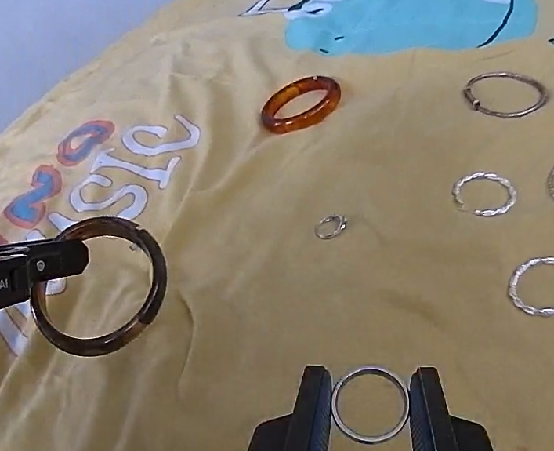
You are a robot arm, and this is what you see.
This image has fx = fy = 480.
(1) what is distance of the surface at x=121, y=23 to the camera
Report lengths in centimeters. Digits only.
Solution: 180.5
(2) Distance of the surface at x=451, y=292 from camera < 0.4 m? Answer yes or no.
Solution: Yes.
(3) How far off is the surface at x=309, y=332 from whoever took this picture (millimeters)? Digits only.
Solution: 250
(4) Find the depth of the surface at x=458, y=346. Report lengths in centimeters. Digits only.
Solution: 21.5
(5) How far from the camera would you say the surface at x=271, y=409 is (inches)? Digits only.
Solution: 8.7
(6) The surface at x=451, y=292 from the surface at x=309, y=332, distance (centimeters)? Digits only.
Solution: 7.8
